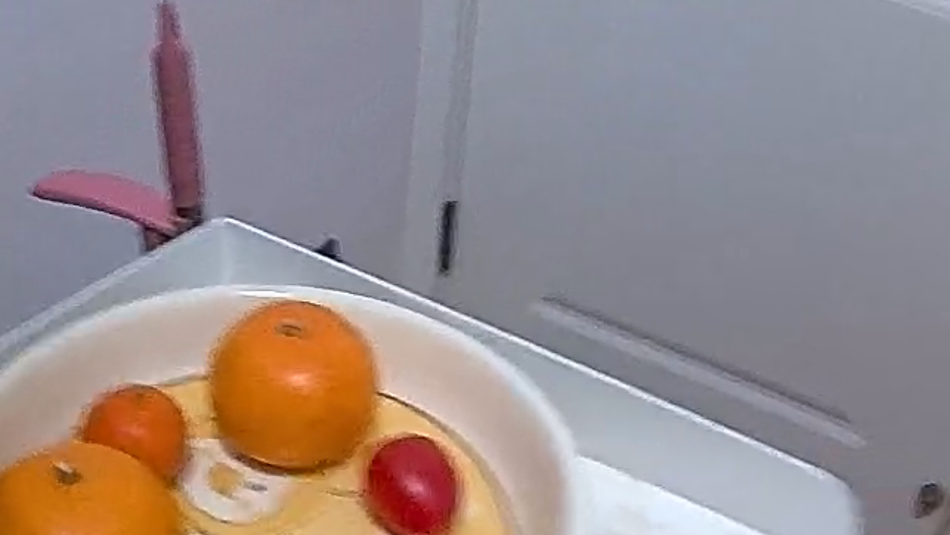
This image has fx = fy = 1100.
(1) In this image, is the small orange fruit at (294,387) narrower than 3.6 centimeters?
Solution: No
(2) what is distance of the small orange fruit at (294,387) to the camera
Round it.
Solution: Roughly 35 centimeters
